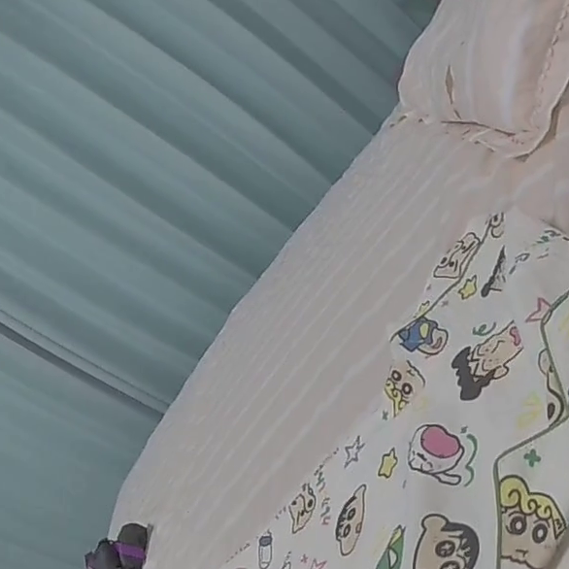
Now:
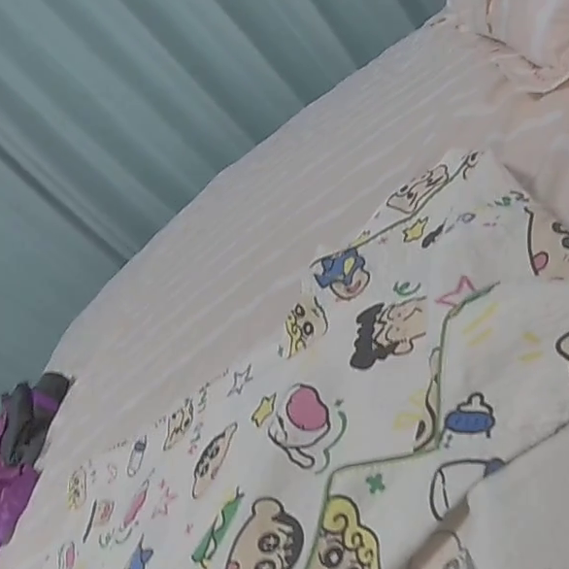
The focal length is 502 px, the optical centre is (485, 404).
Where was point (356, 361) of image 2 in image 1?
[464, 395]
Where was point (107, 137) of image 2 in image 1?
[116, 303]
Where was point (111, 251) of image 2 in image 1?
[142, 406]
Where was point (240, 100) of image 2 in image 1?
[231, 241]
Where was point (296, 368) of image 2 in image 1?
[409, 420]
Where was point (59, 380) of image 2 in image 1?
[138, 529]
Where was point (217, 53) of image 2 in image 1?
[199, 202]
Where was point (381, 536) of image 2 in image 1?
[551, 493]
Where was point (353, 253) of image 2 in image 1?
[424, 320]
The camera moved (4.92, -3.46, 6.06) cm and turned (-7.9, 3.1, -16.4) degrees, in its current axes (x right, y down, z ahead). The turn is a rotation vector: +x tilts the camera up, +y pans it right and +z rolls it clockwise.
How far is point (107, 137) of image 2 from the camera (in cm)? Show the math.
In image 1: (116, 303)
Lens distortion: too large to triangulate
Depth ≈ 122.3 cm
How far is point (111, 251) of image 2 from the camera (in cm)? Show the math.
In image 1: (142, 406)
Lens distortion: too large to triangulate
Depth ≈ 147.3 cm
